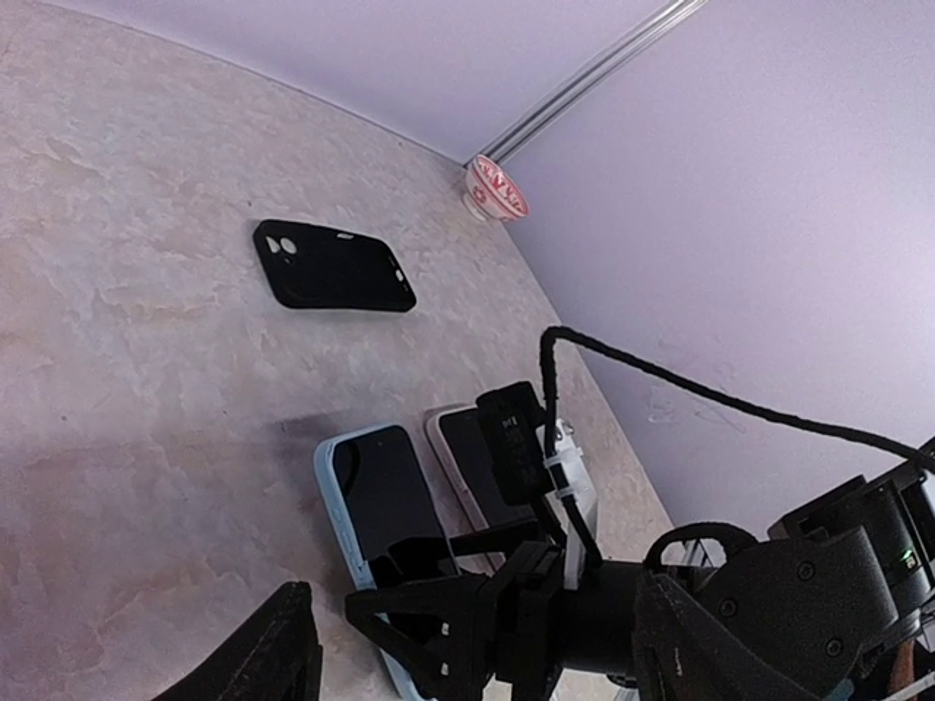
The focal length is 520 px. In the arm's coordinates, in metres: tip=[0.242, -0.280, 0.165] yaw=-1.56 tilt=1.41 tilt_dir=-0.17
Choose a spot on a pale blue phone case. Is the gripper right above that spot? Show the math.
Pale blue phone case: at (332, 497)
Spot straight below the gripper: (197, 679)
Gap right in the image ≈ 0.030 m
Gap up in the image ≈ 0.097 m
Image right, in the arm's axes = (cos(yaw), sin(yaw)) = (cos(-1.56), sin(-1.56)) = (0.011, -1.000)
Image up, in the arm's axes = (-sin(yaw), cos(yaw)) = (1.000, 0.011)
Move = gap right × image right + gap up × image up = 0.030 × (0.011, -1.000) + 0.097 × (1.000, 0.011) = (0.097, -0.029) m
New position = tip + move = (0.242, -0.280) + (0.097, -0.029) = (0.339, -0.309) m
Distance to move = √(0.097² + (-0.029)²) = 0.101 m
Lined up (within 0.02 m)? 0.101 ≥ 0.02, so no
